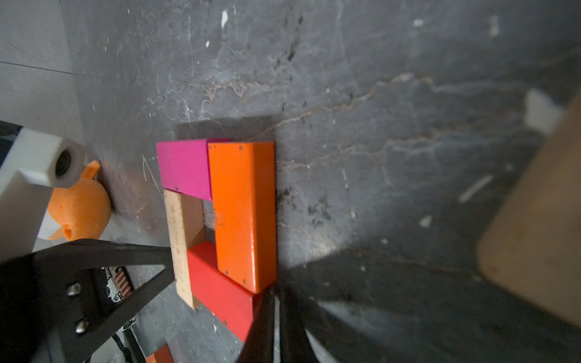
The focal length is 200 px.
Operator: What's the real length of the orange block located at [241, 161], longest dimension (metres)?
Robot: ~0.061 metres
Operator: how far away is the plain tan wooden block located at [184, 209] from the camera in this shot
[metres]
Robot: ~0.126 metres
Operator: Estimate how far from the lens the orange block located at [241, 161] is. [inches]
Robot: ~3.2 inches
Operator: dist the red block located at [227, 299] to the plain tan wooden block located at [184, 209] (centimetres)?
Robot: ~5.5 centimetres
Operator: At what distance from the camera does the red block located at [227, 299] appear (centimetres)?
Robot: ~10.5 centimetres
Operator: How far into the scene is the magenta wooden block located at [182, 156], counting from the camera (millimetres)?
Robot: ~111 millimetres
